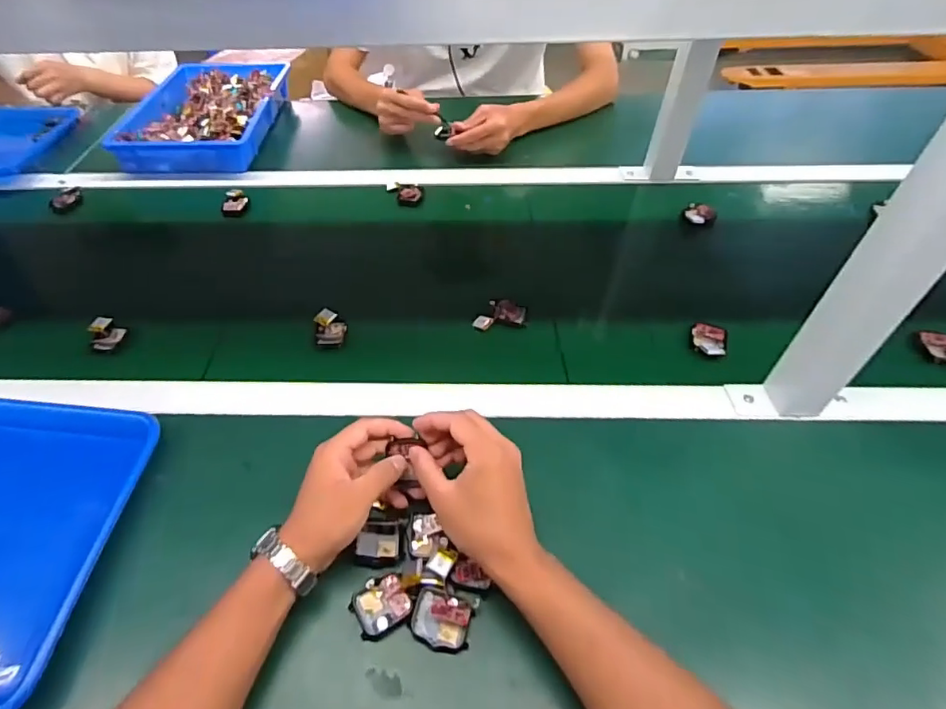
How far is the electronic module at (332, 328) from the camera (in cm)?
65.1
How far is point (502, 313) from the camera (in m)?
0.655
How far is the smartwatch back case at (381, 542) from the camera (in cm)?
47.1
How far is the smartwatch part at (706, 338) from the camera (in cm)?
62.0
